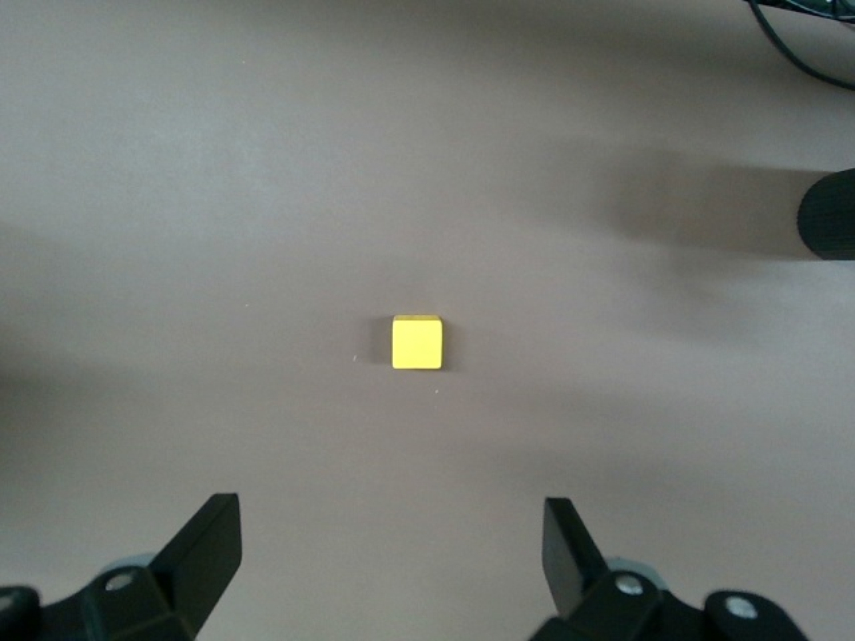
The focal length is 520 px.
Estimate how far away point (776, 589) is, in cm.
60.5
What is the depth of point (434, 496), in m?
0.588
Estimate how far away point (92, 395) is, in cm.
57.1
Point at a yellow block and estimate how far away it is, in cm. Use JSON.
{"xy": [417, 334], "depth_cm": 52.1}
